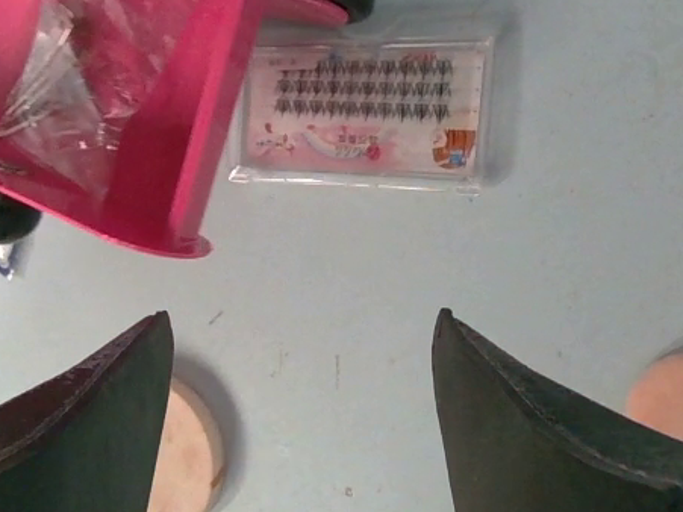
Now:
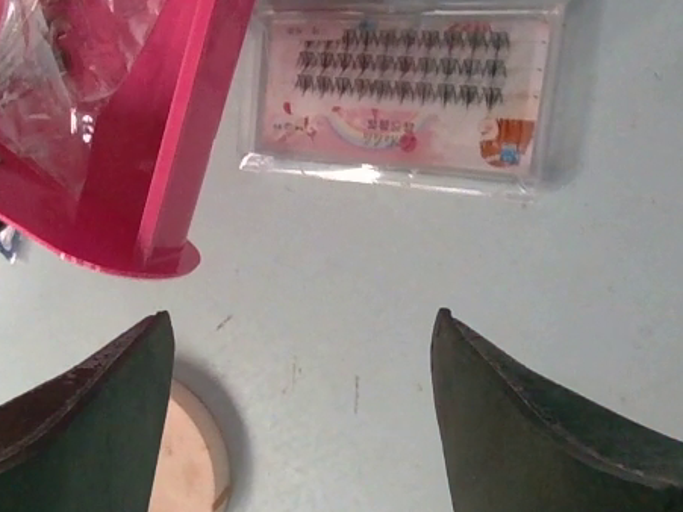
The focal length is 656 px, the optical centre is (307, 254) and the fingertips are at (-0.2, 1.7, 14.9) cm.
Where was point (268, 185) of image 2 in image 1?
[254, 194]
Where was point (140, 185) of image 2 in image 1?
[160, 186]
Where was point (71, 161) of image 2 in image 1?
[97, 169]
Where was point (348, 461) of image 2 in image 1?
[332, 432]
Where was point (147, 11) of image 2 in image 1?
[164, 45]
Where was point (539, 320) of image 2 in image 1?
[489, 293]
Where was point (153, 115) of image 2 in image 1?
[171, 128]
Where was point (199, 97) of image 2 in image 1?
[217, 109]
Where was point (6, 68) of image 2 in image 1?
[33, 94]
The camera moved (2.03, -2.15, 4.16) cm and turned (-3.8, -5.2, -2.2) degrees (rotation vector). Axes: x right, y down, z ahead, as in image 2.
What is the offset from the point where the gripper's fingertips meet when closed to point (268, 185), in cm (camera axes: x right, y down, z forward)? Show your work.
Match in image 1: (254, 194)
Lens distortion: small
Corrected for the turn = (254, 194) rotated by (3.8, 5.2, 2.2) degrees = (317, 149)
Parallax in x = 317 - 268 = 49 px
Pixels from centre = 317 - 307 = 10 px
Depth = (focal length * move right - pixels from centre * move ahead) / parallax = (656 * 2.03 - 10 * 4.16) / 49 = (1331.68 - 41.6) / 49 = 1290.08 / 49 = 26.3 cm
Right of the camera = (x - centre x) * depth / focal length = (268 - 307) * 26.3 / 656 = -1.6 cm
Down from the camera = (y - centre y) * depth / focal length = (185 - 254) * 26.3 / 656 = -2.8 cm
From the fingertips = (right, down, depth) - fingertips = (-1.6, -2.8, 26.3) - (-0.2, 1.7, 14.9) = (-1.4, -4.5, 11.4) cm
Is that point where the fingertips would close? no
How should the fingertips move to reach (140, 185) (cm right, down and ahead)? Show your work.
Match in image 1: (160, 186)
Lens distortion: small
Corrected for the turn = (160, 186) rotated by (3.8, 5.2, 2.2) degrees = (224, 139)
Parallax in x = 224 - 140 = 84 px
Pixels from centre = 224 - 307 = -83 px
Depth = (focal length * move right - pixels from centre * move ahead) / parallax = (656 * 2.03 - (-83) * 4.16) / 84 = (1331.68 - (-345.28)) / 84 = 1676.96 / 84 = 20.0 cm
Right of the camera = (x - centre x) * depth / focal length = (140 - 307) * 20.0 / 656 = -5.1 cm
Down from the camera = (y - centre y) * depth / focal length = (185 - 254) * 20.0 / 656 = -2.1 cm
From the fingertips = (right, down, depth) - fingertips = (-5.1, -2.1, 20.0) - (-0.2, 1.7, 14.9) = (-4.9, -3.8, 5.1) cm
Is that point where the fingertips would close? no
